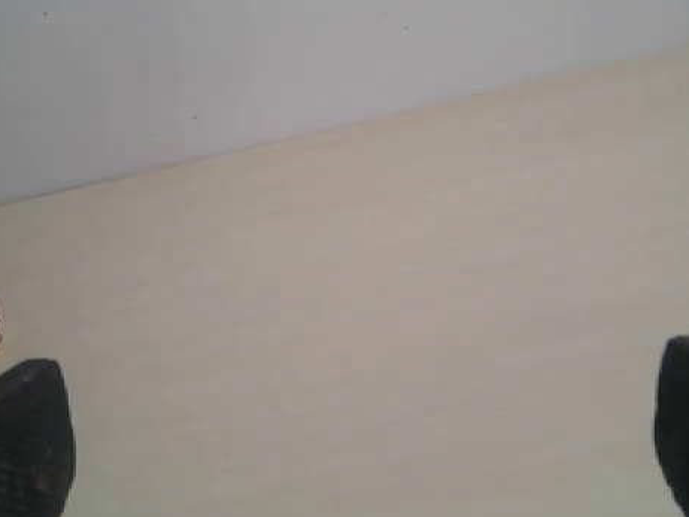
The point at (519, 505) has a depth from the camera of 0.33 m.
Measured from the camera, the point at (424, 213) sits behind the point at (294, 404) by 0.13 m.
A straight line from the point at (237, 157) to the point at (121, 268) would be 0.18 m long.
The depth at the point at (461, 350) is 0.42 m.
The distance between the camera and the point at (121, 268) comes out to 0.57 m.
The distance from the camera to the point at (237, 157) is 0.70 m.
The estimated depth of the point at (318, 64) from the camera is 0.68 m.
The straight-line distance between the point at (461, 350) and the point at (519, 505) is 0.10 m.
